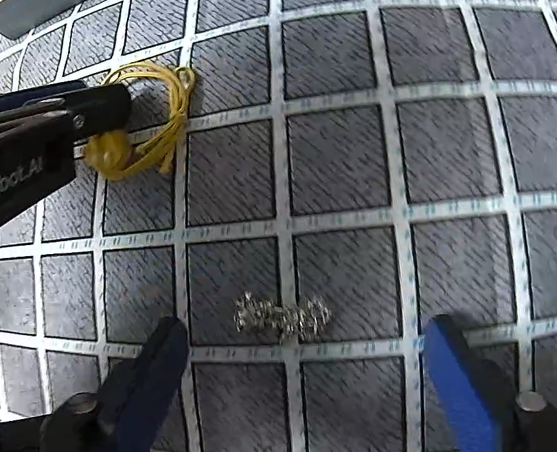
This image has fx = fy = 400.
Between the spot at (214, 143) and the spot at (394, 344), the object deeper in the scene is the spot at (214, 143).
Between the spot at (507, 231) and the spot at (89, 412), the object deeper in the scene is the spot at (507, 231).
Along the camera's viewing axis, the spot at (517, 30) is 12.4 cm out.
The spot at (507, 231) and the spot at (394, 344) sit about 5.3 cm from each other.
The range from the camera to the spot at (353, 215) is 13.0 cm.
